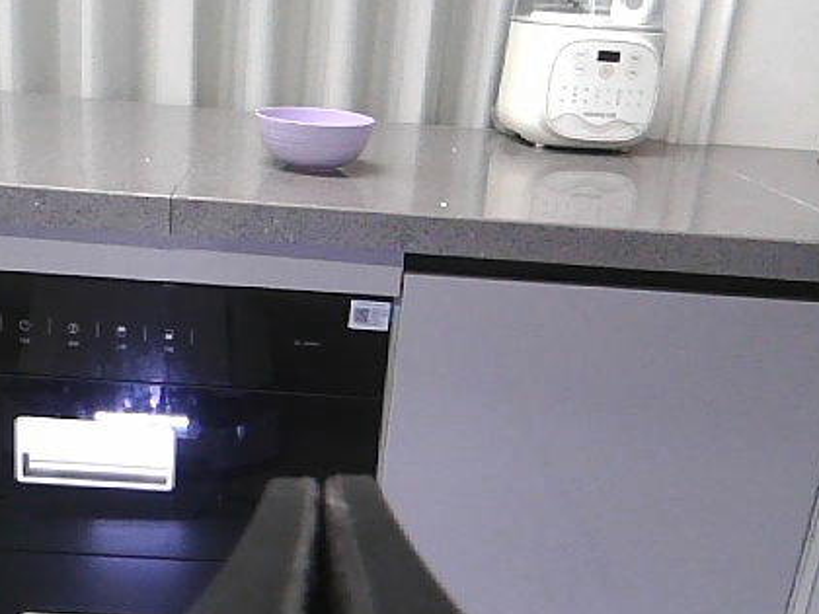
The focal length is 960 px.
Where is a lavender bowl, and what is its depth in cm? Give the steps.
Pixel: (311, 137)
Edges: (262, 139), (367, 139)
Size in the image = 367 − 262 = 105 px
Actual size ≈ 11.5 cm
Depth = focal length × actual size / size in the image = 960 × 11.5 / 105 = 105.1 cm
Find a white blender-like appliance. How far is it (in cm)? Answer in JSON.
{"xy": [580, 84], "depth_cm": 129.9}
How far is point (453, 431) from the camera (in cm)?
100.7
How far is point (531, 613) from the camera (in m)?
1.085
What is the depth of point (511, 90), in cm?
139.2
